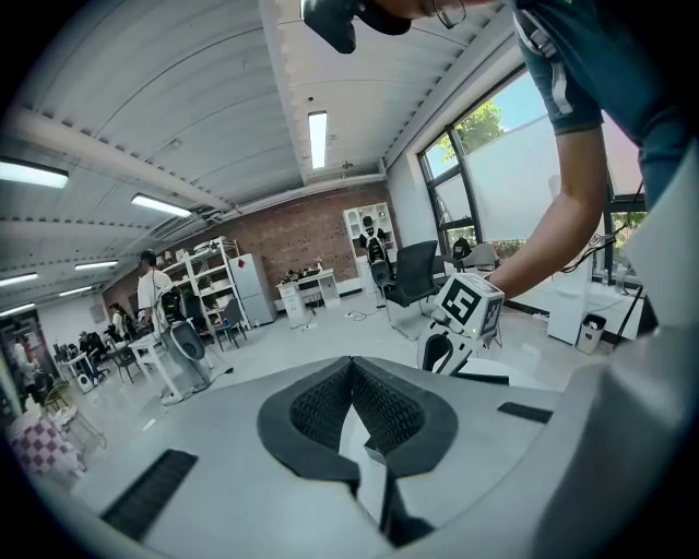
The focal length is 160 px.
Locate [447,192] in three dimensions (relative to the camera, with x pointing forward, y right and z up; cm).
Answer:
(355.6, 241.9, 207.2)

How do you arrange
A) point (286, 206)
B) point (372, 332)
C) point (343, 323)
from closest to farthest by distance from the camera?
point (372, 332) → point (343, 323) → point (286, 206)

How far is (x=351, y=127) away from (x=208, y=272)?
16.997ft

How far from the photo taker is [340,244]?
5255mm

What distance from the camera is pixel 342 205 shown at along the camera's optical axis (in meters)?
5.079

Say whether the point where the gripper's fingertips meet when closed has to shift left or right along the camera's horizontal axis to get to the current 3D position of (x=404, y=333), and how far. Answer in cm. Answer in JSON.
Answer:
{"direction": "right", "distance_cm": 87.3}

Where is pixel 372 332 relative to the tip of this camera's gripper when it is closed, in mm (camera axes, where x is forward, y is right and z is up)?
(2710, 384, -968)

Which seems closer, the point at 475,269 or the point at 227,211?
the point at 475,269

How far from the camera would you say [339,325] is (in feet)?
11.076

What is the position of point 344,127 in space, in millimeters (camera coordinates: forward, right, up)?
(2783, -132, 3113)

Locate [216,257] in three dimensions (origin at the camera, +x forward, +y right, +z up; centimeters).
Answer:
(434.4, -420.9, 56.2)

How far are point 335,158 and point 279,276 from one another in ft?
12.763

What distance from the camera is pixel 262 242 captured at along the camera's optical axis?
15.706 feet

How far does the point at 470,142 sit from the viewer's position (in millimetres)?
2325

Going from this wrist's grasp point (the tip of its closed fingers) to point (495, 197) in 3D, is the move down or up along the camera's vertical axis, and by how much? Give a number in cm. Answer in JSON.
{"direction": "up", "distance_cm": 153.2}

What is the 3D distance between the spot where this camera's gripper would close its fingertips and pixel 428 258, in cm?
247.0

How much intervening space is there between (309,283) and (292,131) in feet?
12.668

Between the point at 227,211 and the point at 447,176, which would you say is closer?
the point at 447,176

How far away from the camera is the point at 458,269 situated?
2814mm

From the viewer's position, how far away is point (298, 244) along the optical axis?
16.417ft

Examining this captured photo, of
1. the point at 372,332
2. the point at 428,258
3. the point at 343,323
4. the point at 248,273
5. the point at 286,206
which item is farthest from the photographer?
the point at 286,206

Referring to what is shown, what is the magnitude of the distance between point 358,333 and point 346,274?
278.9 centimetres

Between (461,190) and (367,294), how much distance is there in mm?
3845

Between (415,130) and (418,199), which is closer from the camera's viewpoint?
(415,130)

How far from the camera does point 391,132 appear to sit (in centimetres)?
324.2

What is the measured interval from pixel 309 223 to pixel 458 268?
4.243 meters

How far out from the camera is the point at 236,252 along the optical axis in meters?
4.569
